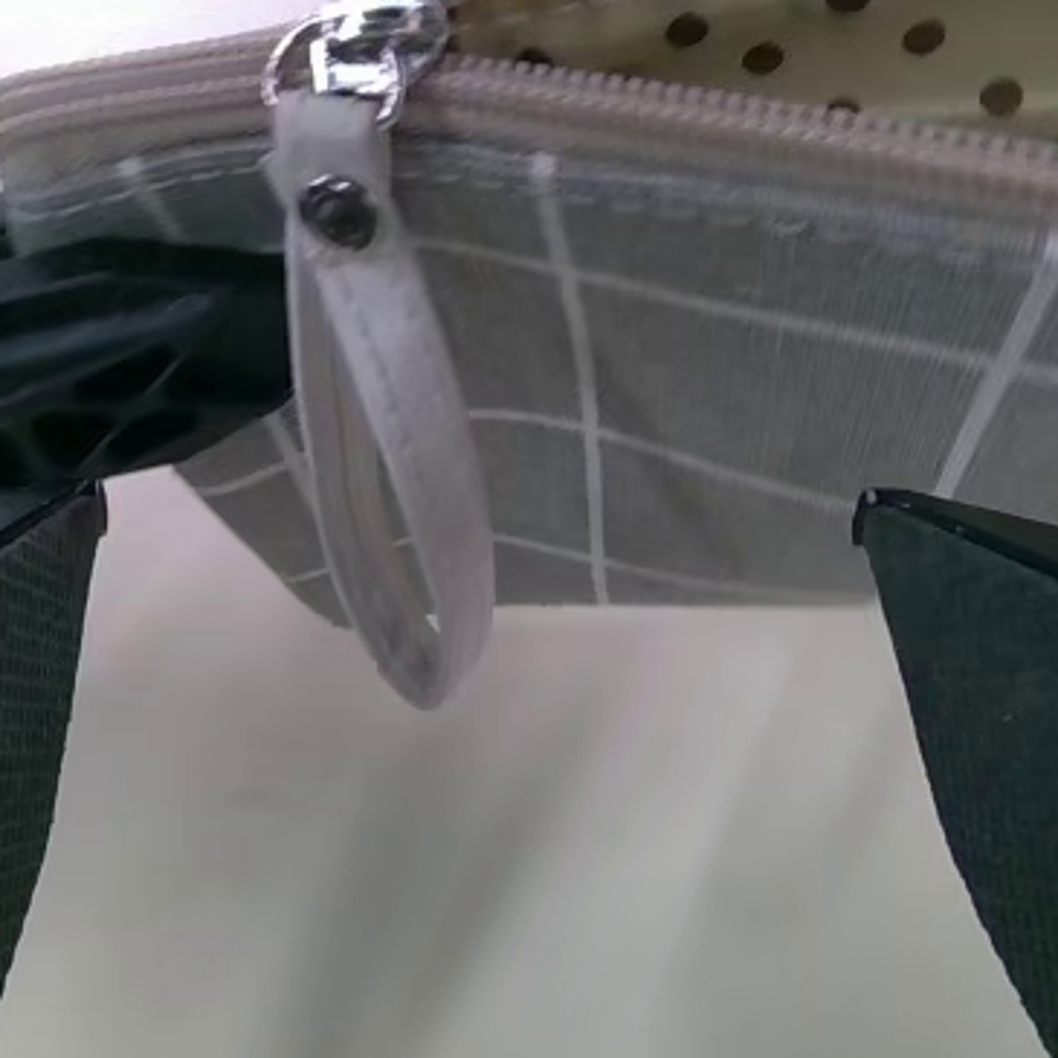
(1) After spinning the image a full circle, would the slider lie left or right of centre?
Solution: Left
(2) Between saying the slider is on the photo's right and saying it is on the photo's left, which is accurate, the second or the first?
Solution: The second
